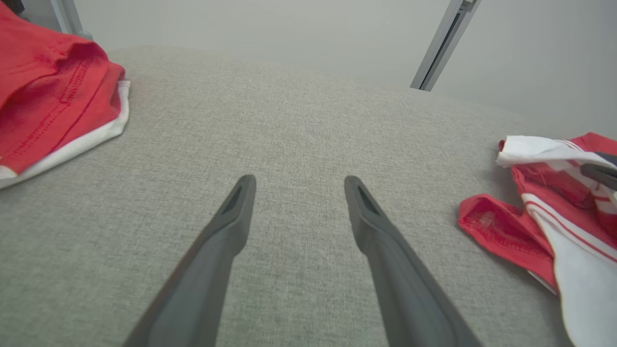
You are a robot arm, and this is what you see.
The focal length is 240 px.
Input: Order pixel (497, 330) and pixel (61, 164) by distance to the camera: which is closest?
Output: pixel (497, 330)
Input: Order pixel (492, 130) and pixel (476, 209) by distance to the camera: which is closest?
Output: pixel (476, 209)
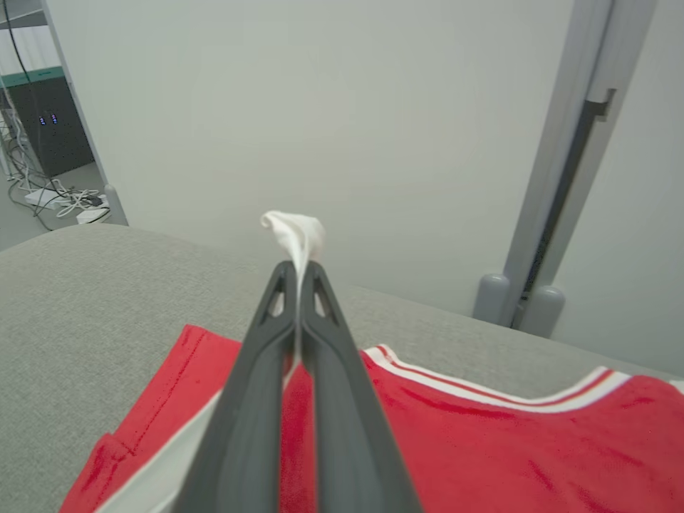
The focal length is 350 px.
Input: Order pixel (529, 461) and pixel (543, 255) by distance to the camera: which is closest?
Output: pixel (529, 461)
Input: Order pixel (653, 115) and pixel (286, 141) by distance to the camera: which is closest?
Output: pixel (653, 115)
